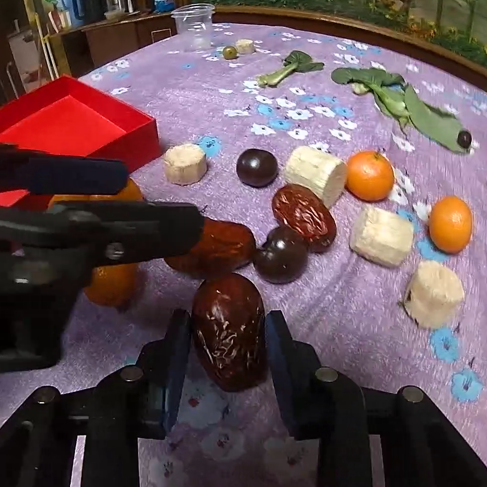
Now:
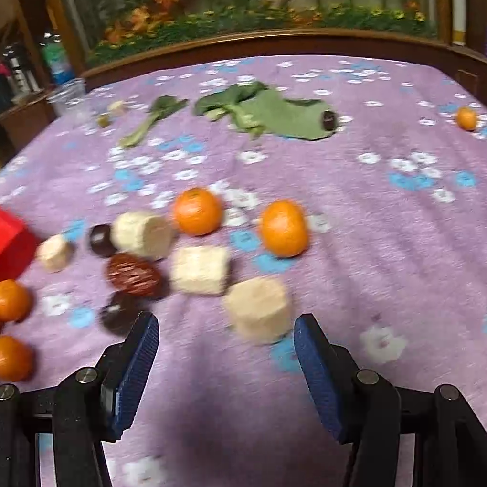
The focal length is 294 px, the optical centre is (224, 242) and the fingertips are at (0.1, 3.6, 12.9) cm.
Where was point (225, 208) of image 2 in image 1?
[392, 183]
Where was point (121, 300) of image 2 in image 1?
[285, 238]
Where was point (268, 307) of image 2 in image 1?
[454, 293]
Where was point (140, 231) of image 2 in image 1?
[329, 170]
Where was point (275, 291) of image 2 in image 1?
[453, 280]
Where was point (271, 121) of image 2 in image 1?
[415, 117]
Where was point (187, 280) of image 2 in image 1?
[377, 241]
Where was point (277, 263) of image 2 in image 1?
[433, 253]
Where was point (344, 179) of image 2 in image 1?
[478, 199]
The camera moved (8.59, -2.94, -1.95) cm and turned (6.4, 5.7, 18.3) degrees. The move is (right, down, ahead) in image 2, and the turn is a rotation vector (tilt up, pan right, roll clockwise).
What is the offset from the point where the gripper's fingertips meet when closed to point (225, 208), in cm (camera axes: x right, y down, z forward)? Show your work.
In image 1: (392, 183)
Lens distortion: too large to triangulate
Depth by eye ≈ 23.1 cm
Right of the camera = (x − centre x) × depth / focal length = (225 − 224) × 23.1 / 294 = 0.1 cm
Down from the camera = (y − centre y) × depth / focal length = (208 − 242) × 23.1 / 294 = -2.7 cm
Offset = (right, down, depth) − fingertips = (0.1, -2.7, 23.1) − (0.1, 3.6, 12.9) = (0.0, -6.3, 10.2) cm
Between the fingers? no
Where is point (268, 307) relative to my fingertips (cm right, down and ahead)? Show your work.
In image 1: (454, 293)
Lens distortion: too large to triangulate
Depth by eye ≈ 14.2 cm
Right of the camera = (x − centre x) × depth / focal length = (268 − 224) × 14.2 / 294 = 2.1 cm
Down from the camera = (y − centre y) × depth / focal length = (307 − 242) × 14.2 / 294 = 3.1 cm
Offset = (right, down, depth) − fingertips = (2.1, 3.1, 14.2) − (0.1, 3.6, 12.9) = (2.0, -0.5, 1.3) cm
Between the fingers? maybe
